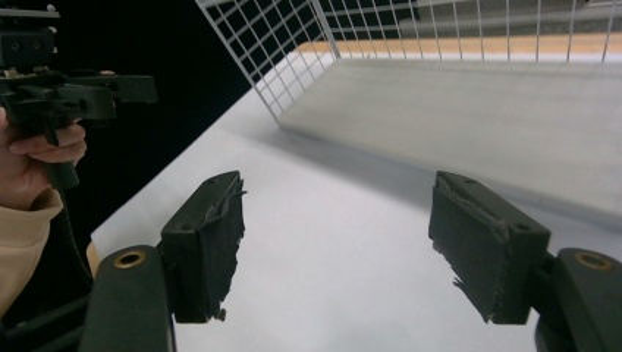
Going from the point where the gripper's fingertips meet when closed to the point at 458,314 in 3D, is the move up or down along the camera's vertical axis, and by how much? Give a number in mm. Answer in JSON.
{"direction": "down", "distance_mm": 88}

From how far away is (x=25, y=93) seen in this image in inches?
10.16

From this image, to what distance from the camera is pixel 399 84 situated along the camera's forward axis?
0.39 meters

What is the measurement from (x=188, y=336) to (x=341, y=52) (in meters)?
0.46

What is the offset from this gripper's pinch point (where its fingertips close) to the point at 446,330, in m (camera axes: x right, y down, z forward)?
(0.083, 0.098, 0.101)

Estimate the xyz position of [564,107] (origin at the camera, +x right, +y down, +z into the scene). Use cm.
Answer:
(21.4, -5.7, 26.8)

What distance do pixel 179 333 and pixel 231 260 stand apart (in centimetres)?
28.3

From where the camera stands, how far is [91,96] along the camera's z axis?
241 mm

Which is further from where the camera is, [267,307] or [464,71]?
[464,71]

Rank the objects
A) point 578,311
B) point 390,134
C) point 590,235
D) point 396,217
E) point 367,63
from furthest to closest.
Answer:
point 367,63
point 390,134
point 396,217
point 590,235
point 578,311

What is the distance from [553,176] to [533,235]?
8.38 inches

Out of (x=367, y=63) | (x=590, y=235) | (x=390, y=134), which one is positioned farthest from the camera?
(x=367, y=63)

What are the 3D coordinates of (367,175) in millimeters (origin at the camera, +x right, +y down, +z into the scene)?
(60, 0, 337)

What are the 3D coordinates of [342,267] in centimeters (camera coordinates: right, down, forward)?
(2.8, 8.1, 28.0)

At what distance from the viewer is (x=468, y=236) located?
0.08 meters

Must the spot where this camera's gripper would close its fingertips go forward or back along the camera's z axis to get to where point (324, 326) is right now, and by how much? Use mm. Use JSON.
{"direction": "forward", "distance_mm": 141}

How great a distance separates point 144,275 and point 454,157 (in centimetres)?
27.8

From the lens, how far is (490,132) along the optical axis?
28.4 cm

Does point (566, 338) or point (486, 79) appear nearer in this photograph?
point (566, 338)

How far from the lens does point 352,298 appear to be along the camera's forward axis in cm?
25.8

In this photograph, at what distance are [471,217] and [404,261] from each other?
191 mm

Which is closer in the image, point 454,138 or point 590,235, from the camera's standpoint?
point 590,235

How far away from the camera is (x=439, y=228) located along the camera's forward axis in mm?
95

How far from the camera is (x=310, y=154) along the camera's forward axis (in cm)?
40.2

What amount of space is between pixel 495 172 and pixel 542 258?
21.4 cm

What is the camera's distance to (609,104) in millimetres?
251

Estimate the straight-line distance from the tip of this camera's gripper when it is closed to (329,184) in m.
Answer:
0.24
